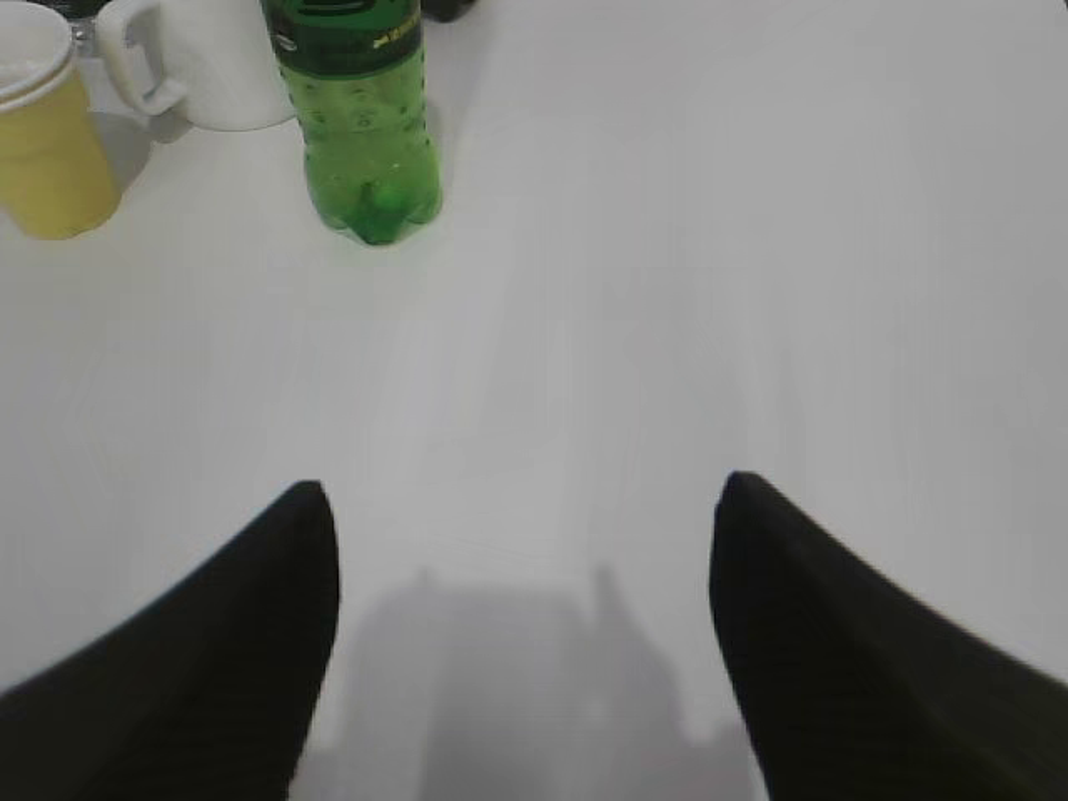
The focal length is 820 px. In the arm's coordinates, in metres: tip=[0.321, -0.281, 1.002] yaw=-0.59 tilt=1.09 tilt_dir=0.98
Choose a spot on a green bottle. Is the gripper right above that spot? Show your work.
Green bottle: at (359, 117)
Where the gripper would land: (531, 763)
Gap right in the picture ~ -0.058 m
Gap up in the picture ~ 0.204 m
Picture right, in the arm's axes = (cos(yaw), sin(yaw)) = (cos(-0.59), sin(-0.59)) = (0.831, -0.556)
Picture up, in the arm's axes = (-sin(yaw), cos(yaw)) = (0.556, 0.831)
Move = gap right * picture right + gap up * picture up = -0.058 * (0.831, -0.556) + 0.204 * (0.556, 0.831) = (0.065, 0.202) m
Goal = tip + move = (0.321, -0.281) + (0.065, 0.202) = (0.386, -0.079) m
Length of the move = sqrt(0.065**2 + 0.202**2) = 0.212 m
Lined up (within 0.02 m)? 0.212 >= 0.02, so no
